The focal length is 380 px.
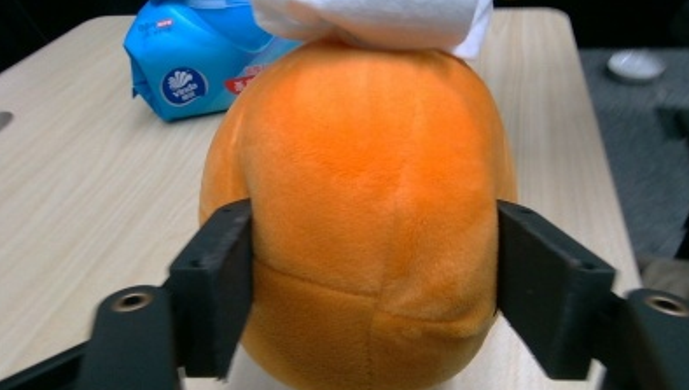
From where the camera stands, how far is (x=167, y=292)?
63mm

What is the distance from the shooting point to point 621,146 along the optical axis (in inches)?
43.71

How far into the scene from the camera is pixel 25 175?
0.287m

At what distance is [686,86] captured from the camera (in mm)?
1258

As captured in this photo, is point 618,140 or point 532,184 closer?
point 532,184

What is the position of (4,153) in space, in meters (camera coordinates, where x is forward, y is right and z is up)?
(0.312, -0.289, 0.036)

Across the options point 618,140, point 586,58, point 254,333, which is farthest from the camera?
point 586,58

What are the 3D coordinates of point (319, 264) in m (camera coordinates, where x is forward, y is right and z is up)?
(0.076, -0.005, -0.014)

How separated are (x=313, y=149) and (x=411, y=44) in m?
0.033

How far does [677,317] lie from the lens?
2.41 inches

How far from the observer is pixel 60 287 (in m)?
0.211

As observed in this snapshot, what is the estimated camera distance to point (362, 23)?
88mm

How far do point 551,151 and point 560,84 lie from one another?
81 mm

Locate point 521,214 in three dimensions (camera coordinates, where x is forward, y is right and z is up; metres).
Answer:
(0.088, 0.041, -0.004)

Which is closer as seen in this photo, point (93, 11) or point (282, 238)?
point (282, 238)

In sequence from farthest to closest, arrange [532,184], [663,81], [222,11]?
[663,81], [222,11], [532,184]

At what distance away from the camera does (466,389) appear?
0.155 meters

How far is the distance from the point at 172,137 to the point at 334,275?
27.0cm

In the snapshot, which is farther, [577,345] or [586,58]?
[586,58]

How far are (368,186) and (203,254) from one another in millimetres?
33

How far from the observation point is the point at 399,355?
77mm

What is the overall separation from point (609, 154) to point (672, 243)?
0.308 m

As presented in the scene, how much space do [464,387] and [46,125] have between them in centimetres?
39.4
